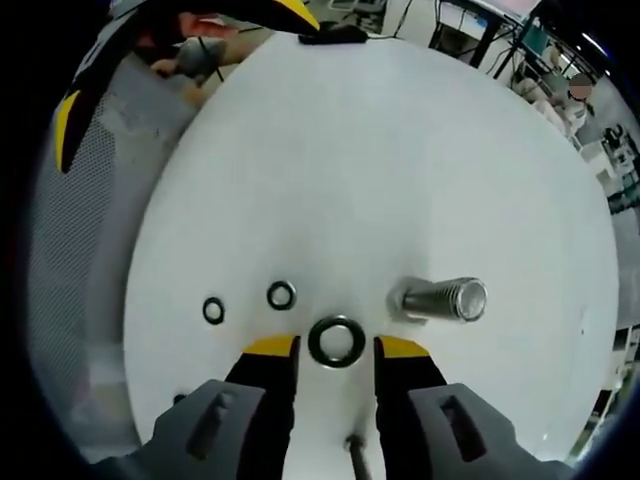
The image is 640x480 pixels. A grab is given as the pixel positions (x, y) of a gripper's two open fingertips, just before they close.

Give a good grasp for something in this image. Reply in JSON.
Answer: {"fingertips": [[432, 340], [435, 261]]}

